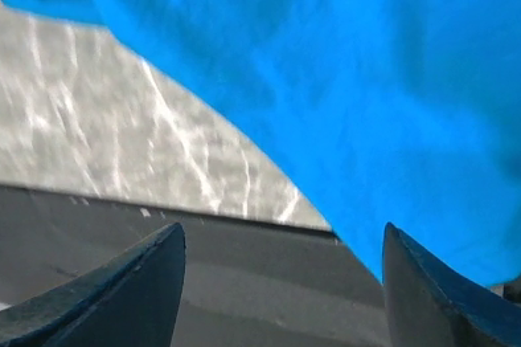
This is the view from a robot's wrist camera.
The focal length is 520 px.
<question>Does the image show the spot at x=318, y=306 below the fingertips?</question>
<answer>Yes.</answer>
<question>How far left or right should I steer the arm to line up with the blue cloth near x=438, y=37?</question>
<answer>Something like 0.052 m right.</answer>
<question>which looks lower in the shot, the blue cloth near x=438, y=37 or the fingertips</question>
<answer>The fingertips are lower in the shot.</answer>
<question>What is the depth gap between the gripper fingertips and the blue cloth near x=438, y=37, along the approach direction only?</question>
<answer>0.067 m in the pointing direction.</answer>
